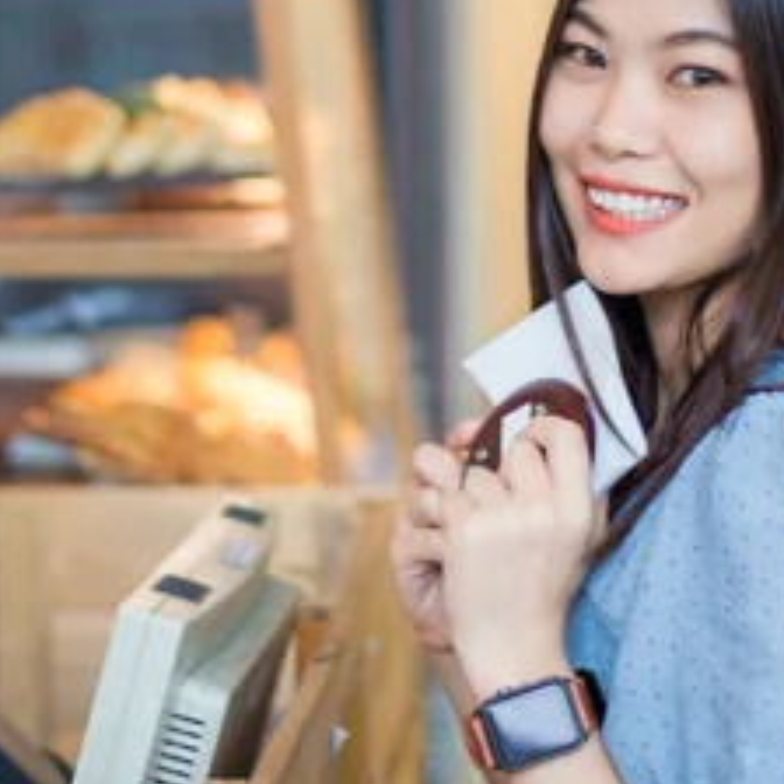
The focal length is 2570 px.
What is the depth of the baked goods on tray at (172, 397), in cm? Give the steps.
Edge pixels: (25, 420), (314, 420)
Actual span ≈ 35.9 cm
Span in the image = 314 - 25 = 289 px
Distance from the camera = focal length · actual span / span in the image = 2570 · 35.9 / 289 = 319.2 cm
